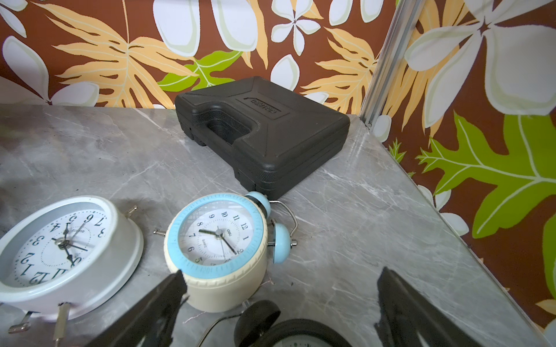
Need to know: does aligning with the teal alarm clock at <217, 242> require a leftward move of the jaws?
yes
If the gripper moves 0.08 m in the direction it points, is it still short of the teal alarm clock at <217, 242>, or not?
no
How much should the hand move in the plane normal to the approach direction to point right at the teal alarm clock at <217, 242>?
left 0.051 m, down 0.035 m
